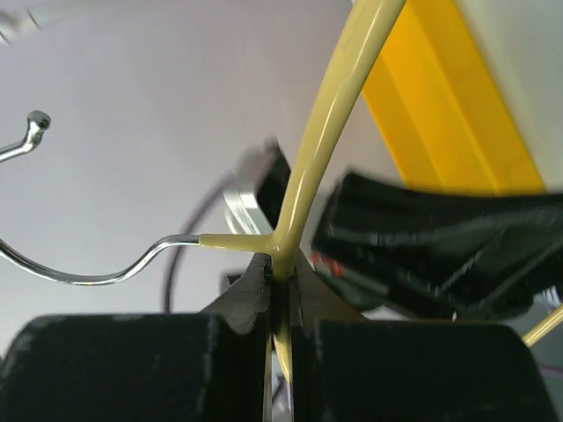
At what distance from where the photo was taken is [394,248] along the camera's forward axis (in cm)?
17.8

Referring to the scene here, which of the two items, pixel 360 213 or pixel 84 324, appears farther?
pixel 360 213

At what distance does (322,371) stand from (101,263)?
0.764 meters

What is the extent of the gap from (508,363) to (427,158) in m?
0.639

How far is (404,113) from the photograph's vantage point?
0.611 meters

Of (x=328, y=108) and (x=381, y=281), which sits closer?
(x=328, y=108)

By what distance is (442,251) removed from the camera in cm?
17.6

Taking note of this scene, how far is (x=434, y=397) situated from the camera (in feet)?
0.098

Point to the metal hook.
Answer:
(90, 280)

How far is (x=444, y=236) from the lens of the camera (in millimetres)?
172

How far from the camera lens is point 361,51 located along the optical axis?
0.077 meters

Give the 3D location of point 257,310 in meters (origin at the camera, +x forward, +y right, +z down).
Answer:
(0.079, -0.006, 0.022)

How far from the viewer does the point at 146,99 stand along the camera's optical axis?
0.665m

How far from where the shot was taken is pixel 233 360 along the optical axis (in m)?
0.042

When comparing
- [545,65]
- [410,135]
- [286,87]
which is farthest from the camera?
[286,87]

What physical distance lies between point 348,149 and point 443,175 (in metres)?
0.191

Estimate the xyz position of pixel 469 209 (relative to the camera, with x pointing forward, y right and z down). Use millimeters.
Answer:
(168, 90, -2)

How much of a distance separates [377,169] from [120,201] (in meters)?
0.524
